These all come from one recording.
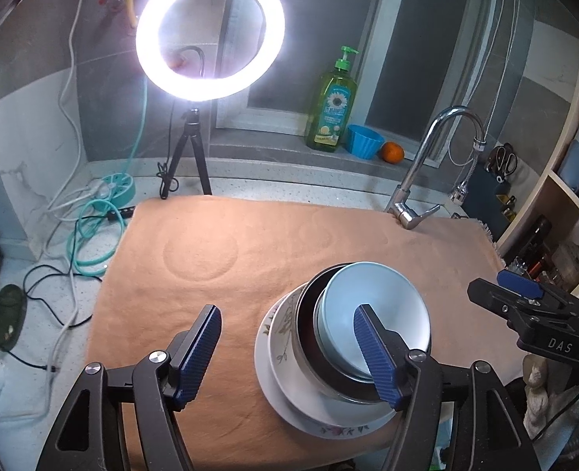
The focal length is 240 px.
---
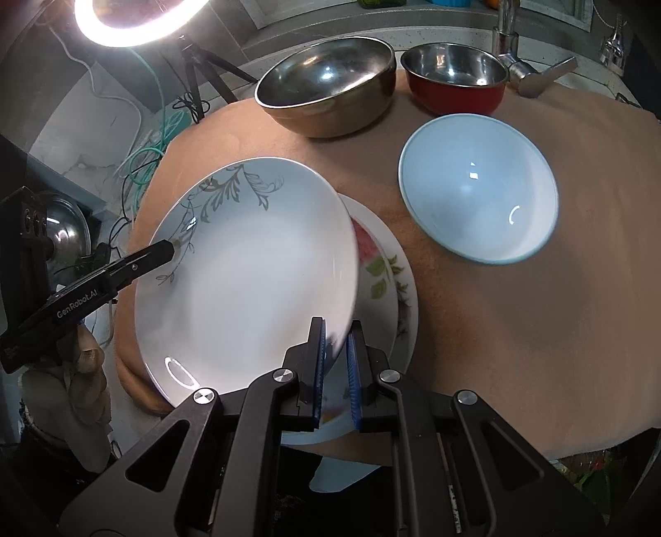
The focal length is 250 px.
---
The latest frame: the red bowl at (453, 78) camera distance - 7.9 in
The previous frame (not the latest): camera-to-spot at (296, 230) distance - 16.8 in
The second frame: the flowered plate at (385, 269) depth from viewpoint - 5.7 in
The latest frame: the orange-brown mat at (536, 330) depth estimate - 5.4 in
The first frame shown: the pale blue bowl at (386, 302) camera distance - 7.9 in
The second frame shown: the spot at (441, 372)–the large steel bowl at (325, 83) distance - 12.0 in
